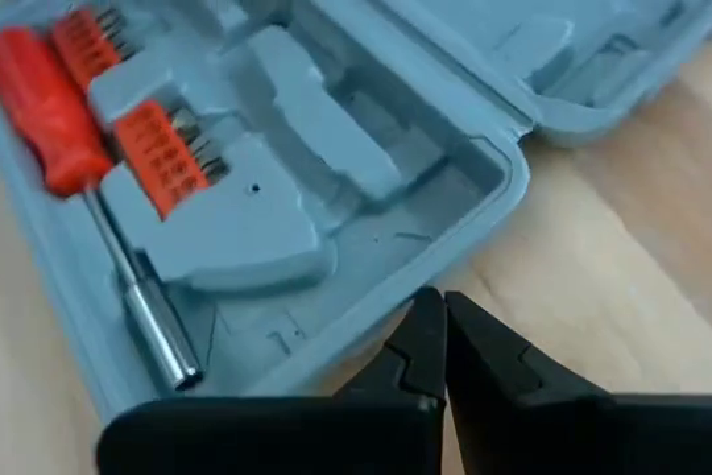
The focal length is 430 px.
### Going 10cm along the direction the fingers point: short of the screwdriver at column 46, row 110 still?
nope

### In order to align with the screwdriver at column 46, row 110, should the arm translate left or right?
left

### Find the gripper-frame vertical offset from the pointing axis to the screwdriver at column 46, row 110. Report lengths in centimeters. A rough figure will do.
up by 4

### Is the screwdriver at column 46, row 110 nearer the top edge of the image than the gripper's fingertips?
yep

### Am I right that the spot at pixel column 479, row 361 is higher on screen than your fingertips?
nope

